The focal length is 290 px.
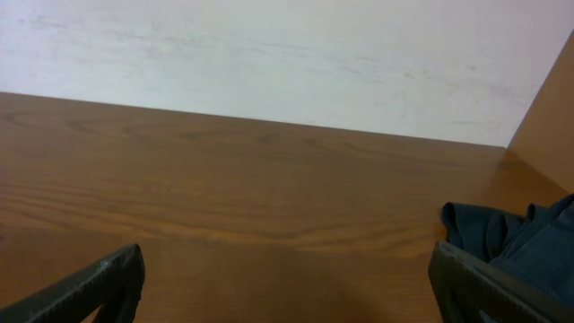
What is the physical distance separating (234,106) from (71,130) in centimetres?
28.8

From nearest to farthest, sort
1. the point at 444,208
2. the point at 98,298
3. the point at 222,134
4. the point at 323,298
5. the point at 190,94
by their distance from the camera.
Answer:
the point at 98,298
the point at 323,298
the point at 444,208
the point at 222,134
the point at 190,94

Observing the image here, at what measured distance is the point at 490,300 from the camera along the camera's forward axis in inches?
2.61

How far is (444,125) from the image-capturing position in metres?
0.628

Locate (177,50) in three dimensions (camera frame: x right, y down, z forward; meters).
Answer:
(-0.204, -0.209, 0.552)

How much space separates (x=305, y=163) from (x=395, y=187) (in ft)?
0.480

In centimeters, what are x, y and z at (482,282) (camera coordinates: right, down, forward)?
(4.8, 3.0, 7.0)

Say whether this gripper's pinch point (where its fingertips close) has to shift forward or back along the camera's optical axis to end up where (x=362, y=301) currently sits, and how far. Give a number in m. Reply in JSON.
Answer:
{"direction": "forward", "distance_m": 0.182}

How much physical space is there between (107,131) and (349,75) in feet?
1.492

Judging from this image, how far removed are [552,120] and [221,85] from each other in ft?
2.129

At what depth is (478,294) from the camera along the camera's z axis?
0.229ft

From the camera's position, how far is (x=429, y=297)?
28.8 cm

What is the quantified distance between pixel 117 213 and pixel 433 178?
1.563ft

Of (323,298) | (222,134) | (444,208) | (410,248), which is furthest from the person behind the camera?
(222,134)

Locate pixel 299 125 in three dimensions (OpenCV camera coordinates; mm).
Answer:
(31, -74, 617)

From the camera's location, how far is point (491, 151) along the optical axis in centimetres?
62.4

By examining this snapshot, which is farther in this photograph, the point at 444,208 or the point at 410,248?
the point at 444,208

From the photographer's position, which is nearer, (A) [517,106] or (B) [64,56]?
(B) [64,56]

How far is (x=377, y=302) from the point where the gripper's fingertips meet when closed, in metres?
0.226

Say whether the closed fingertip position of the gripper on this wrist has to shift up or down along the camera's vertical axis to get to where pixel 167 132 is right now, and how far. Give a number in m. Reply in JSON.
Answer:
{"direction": "up", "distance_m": 0.085}

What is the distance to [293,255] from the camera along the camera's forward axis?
314mm

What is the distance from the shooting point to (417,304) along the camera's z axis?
0.918 ft

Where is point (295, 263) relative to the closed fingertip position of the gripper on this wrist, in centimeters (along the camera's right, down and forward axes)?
(1.2, 7.3, 21.0)

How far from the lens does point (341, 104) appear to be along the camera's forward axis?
60.4cm

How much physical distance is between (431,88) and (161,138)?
0.529m

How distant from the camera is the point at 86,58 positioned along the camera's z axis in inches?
21.96
